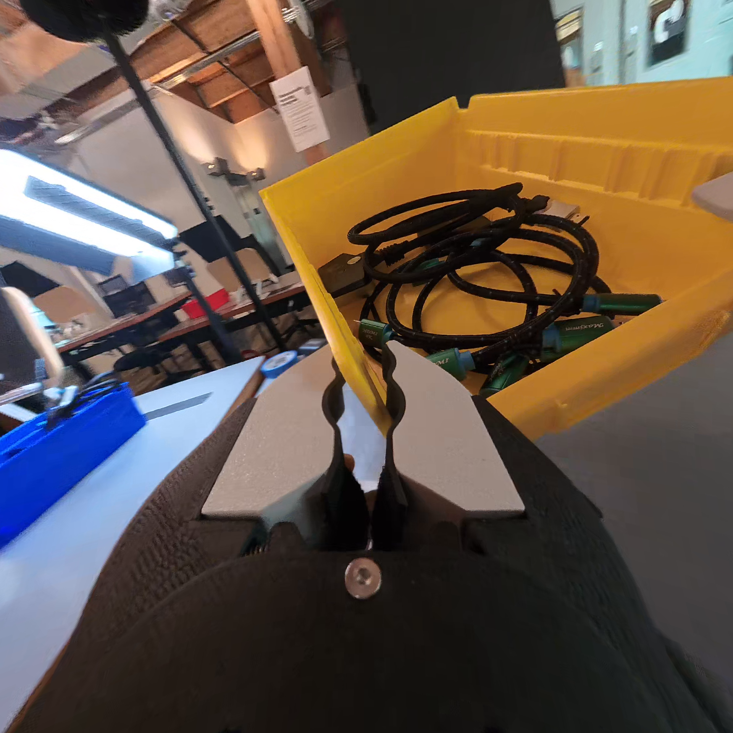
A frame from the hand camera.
(1) The surface at column 281, row 26 closer than the surface at column 143, row 58? (Y/N)
Solution: Y
(2) Depth estimate for the surface at column 635, row 87, please. Give it in feet.
Solution: 0.5 feet
(3) What's the distance from my viewpoint to the surface at column 32, row 119 (feet)?
Solution: 10.0 feet
(4) Is the surface at column 676, row 21 nearer to the camera than the surface at column 12, row 384, or the other way round?
Solution: The surface at column 12, row 384
(5) dist the surface at column 143, row 58 to the surface at column 635, row 87 (feet)?
Solution: 18.0 feet
(6) I want to know how far the surface at column 12, row 384 is from the surface at column 676, row 21. Give it in feet.
Solution: 20.5 feet
